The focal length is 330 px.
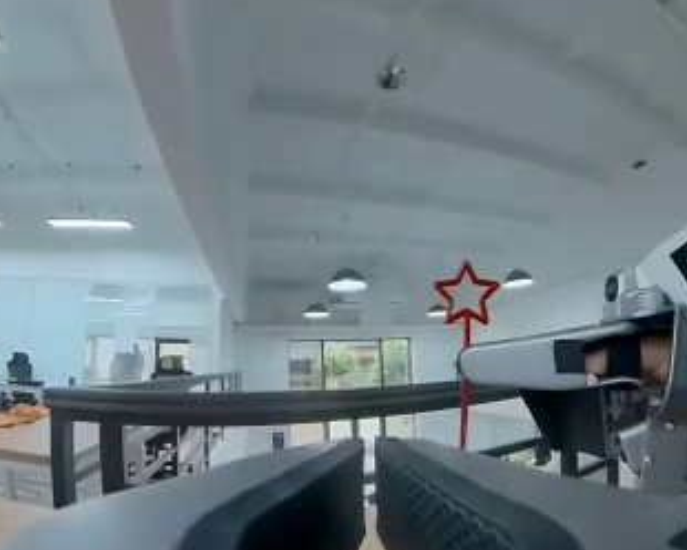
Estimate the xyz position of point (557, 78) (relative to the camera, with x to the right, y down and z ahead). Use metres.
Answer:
(2.160, -2.021, 2.720)

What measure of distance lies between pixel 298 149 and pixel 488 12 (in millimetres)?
2600

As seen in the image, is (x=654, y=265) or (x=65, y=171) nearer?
(x=654, y=265)

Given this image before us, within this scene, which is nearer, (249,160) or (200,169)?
(200,169)

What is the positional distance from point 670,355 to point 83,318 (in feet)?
20.186

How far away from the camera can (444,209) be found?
5211mm

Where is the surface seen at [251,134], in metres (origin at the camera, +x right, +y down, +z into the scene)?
(-1.082, -1.624, 3.659)

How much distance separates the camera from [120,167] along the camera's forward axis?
4160 mm

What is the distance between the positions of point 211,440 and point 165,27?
3.780 m

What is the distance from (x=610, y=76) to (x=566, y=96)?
52.6 cm

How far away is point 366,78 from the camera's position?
9.672 feet

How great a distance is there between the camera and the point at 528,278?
16.498 ft

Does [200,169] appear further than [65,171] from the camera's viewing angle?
No

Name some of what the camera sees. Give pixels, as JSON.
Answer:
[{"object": "star", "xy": [464, 291]}]

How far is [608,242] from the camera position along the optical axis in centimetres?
469.6

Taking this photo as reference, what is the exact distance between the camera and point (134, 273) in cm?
510.3

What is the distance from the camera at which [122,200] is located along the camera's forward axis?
193.98 inches

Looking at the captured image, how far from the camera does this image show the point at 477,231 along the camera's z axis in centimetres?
606.5
